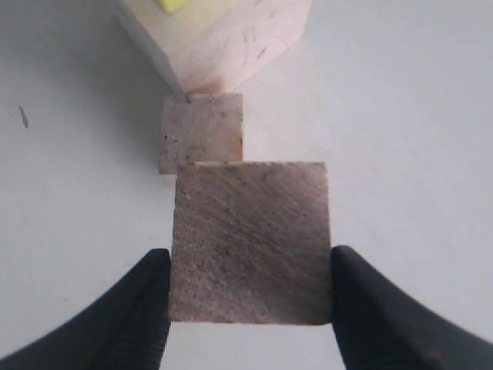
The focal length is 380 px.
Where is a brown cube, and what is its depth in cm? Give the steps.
Location: (250, 253)
Edges: (249, 163), (249, 322)
Size in pixels = 322 - 163 = 159 px
Actual size ≈ 4.4 cm
Distance from the camera = focal length · actual size / size in pixels = 380 · 4.4 / 159 = 10.5 cm
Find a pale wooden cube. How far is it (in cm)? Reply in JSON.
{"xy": [206, 46], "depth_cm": 15.3}
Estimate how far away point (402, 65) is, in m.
0.22
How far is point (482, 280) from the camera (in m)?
0.20
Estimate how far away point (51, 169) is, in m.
0.21
